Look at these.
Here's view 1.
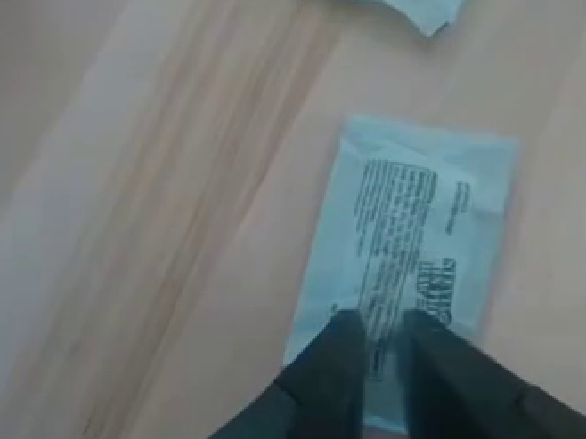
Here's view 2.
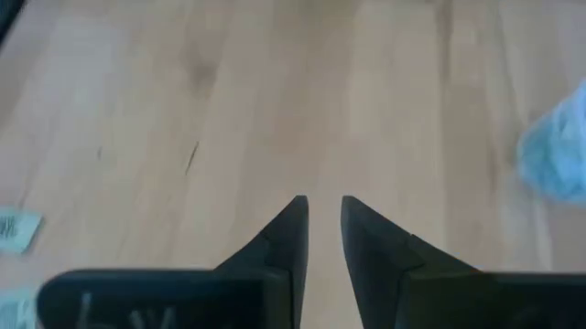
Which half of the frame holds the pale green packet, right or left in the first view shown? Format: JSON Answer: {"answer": "right"}
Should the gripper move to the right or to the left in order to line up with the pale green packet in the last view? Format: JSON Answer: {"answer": "left"}
